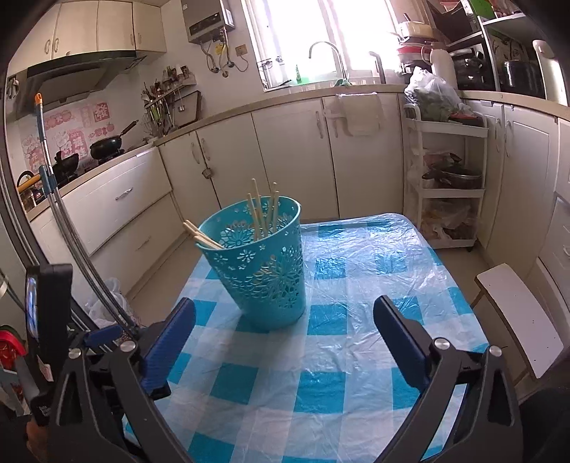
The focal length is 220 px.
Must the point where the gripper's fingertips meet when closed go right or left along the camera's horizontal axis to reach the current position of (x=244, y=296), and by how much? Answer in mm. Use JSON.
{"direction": "left", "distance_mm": 50}

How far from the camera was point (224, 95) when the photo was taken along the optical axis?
55.63 inches

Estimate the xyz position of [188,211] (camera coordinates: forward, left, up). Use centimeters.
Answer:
(145.3, 68.4, 19.2)

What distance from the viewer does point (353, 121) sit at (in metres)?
0.798

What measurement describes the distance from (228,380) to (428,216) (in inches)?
39.71

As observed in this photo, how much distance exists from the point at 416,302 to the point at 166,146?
150.7cm

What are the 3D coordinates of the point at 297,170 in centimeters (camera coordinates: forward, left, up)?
(111.7, -6.6, 36.0)

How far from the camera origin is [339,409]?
178 millimetres

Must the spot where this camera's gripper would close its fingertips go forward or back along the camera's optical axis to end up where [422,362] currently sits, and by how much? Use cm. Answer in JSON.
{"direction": "back", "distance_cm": 6.8}

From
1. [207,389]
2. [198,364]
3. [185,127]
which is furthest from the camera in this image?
[185,127]

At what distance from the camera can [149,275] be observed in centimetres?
121.2

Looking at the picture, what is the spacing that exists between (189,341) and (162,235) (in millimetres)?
1238

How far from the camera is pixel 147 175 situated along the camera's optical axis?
1.138 m

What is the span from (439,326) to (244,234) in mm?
312

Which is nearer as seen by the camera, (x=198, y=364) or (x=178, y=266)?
(x=198, y=364)

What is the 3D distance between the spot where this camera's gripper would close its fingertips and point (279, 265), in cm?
11.1

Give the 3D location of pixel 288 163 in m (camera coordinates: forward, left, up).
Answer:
(1.107, -0.021, 0.394)

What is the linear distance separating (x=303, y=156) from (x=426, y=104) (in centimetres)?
66.0

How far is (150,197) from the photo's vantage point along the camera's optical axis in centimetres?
118.4

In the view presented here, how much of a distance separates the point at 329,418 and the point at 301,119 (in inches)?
43.39

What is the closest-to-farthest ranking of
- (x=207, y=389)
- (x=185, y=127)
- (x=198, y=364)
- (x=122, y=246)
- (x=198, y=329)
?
(x=207, y=389) → (x=198, y=364) → (x=198, y=329) → (x=122, y=246) → (x=185, y=127)

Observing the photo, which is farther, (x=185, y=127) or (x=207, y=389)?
(x=185, y=127)

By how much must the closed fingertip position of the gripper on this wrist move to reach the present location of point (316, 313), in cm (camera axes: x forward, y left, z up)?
(18.2, -4.6, -7.5)

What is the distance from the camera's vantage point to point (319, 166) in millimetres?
1075

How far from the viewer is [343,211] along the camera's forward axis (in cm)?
118.4

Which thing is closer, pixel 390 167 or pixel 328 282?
pixel 328 282

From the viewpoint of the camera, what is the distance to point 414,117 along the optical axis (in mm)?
649
